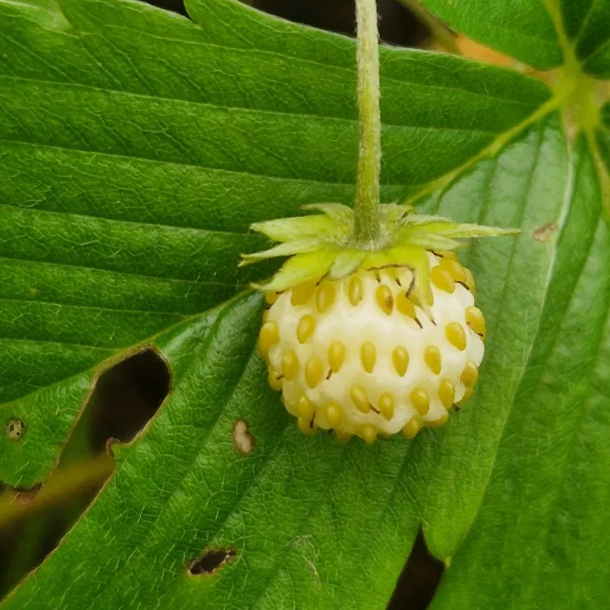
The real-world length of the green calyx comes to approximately 16 mm.
